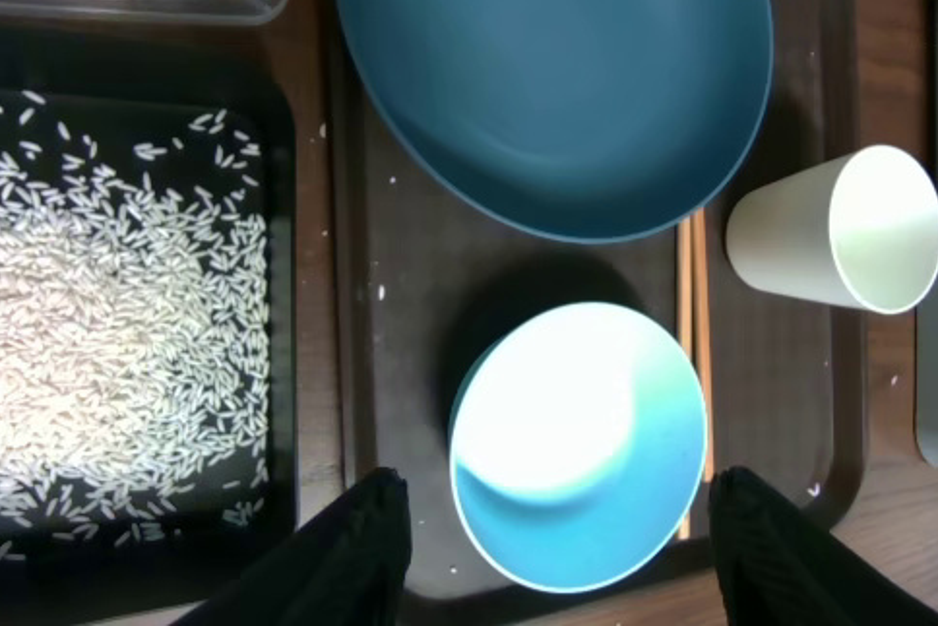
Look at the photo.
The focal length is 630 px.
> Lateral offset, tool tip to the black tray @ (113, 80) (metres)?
0.154 m left
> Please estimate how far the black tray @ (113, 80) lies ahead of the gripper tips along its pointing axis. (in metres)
approximately 0.155 m
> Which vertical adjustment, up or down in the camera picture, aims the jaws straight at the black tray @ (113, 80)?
up
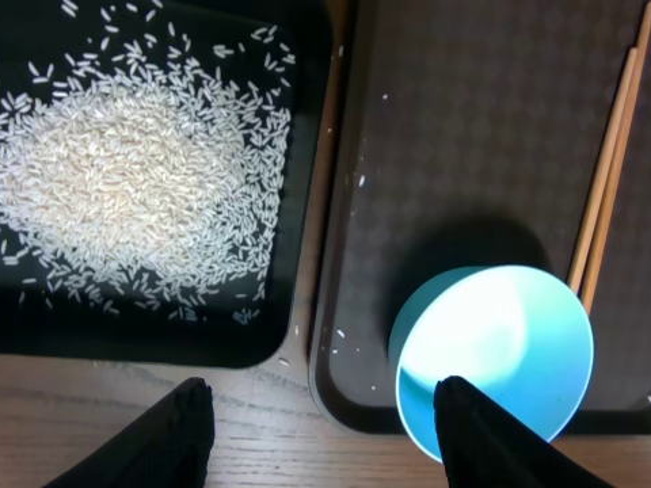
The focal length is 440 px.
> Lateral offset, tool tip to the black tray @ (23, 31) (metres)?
0.141 m left
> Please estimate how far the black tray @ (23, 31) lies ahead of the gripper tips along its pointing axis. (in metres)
approximately 0.161 m
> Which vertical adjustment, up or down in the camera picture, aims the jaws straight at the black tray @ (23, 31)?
up
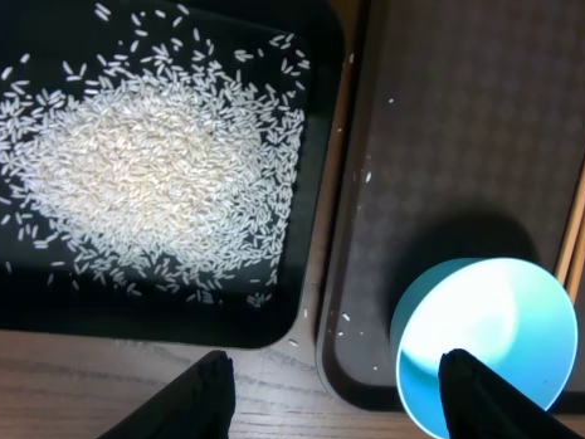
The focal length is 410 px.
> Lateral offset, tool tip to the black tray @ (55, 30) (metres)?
0.143 m left
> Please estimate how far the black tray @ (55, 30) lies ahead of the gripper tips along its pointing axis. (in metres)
approximately 0.161 m
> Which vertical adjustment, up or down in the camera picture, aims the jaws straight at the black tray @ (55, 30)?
up
